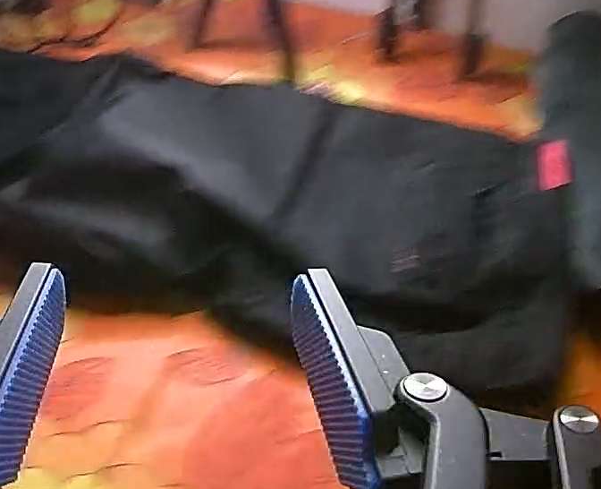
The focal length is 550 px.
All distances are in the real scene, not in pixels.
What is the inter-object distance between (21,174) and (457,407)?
36.9 centimetres

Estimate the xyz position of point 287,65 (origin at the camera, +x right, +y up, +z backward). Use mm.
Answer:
(-9, 155, -467)

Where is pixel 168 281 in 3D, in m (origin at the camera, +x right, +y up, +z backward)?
(-0.078, -0.023, -0.326)

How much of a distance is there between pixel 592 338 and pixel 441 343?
0.115 metres

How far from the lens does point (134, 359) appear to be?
0.304m

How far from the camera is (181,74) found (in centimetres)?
47.2

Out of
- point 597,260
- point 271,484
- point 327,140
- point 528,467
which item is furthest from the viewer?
point 327,140

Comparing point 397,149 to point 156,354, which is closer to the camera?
point 156,354

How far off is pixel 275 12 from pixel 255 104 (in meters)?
0.082

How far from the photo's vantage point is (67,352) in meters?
0.301

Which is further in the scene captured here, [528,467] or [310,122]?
[310,122]

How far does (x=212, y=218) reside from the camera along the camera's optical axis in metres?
0.336

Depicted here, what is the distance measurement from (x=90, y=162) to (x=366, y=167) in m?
0.197

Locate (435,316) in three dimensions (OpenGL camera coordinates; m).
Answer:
(0.083, -0.045, -0.330)

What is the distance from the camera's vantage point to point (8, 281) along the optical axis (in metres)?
0.335

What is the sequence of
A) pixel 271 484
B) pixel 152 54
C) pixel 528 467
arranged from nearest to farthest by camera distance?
pixel 528 467, pixel 271 484, pixel 152 54

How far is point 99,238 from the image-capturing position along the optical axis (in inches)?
12.63

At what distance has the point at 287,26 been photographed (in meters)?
0.448

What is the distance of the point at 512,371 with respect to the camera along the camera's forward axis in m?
0.302

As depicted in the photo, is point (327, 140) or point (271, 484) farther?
point (327, 140)

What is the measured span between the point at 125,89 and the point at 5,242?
18.5 centimetres

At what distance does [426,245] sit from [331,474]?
0.525 ft

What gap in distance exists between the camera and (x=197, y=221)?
33.4cm
